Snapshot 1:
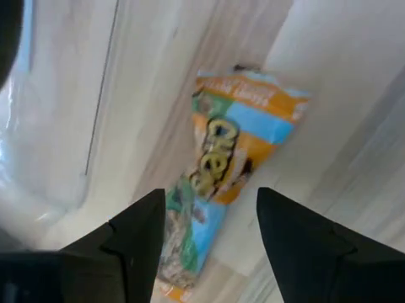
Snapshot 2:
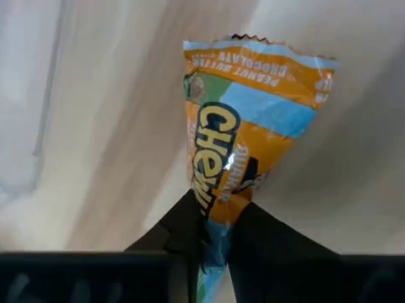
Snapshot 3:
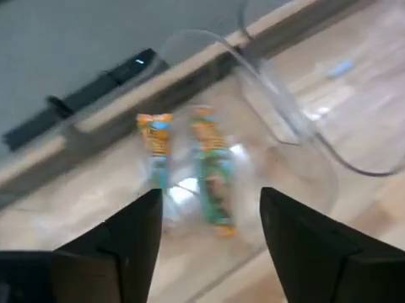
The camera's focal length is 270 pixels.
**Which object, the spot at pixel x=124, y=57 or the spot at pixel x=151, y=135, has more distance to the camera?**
the spot at pixel x=124, y=57

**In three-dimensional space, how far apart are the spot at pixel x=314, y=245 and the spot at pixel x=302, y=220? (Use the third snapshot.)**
0.008 m

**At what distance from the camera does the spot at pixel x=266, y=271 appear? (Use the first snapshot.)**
0.142 m

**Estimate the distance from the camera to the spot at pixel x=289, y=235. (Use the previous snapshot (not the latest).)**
0.068 m

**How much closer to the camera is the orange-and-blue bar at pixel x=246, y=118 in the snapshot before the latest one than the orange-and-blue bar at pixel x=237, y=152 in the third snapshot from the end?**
0.028 m

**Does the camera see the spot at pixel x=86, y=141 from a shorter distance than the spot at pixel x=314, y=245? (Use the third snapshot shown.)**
no

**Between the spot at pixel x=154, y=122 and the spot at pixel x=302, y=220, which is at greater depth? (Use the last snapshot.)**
the spot at pixel x=154, y=122

